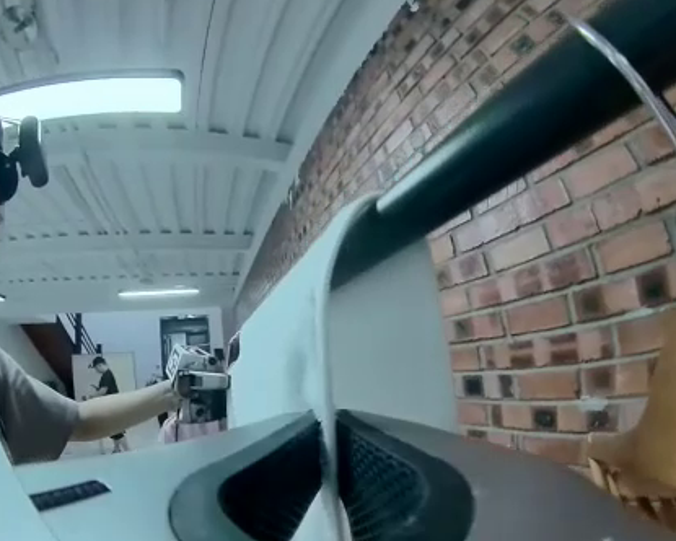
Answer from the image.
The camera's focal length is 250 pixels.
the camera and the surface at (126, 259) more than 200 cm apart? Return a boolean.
True

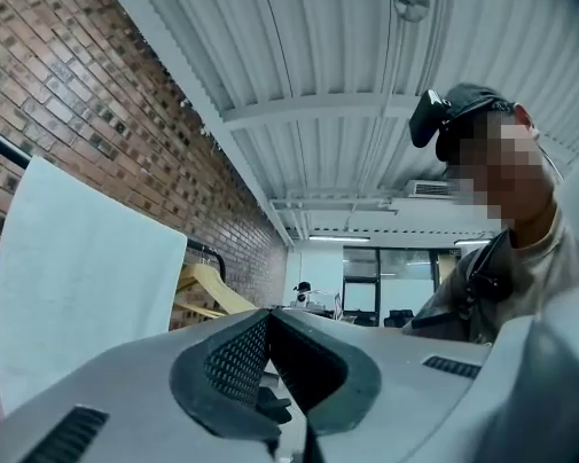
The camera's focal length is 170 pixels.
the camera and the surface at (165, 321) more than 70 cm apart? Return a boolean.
False

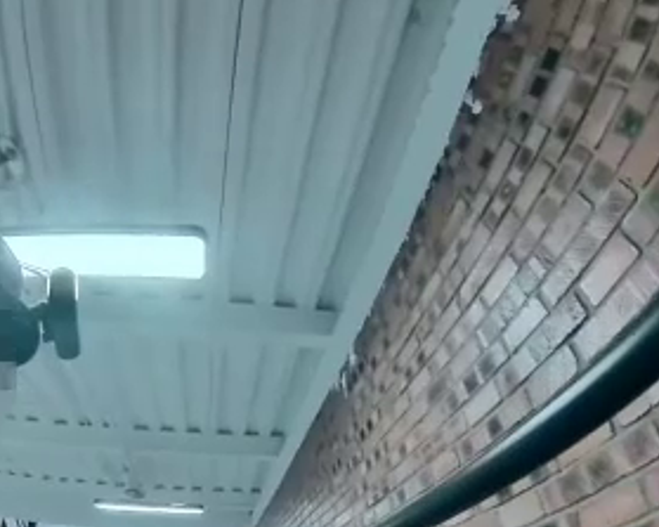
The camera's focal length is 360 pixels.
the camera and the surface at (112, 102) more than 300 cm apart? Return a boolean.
False

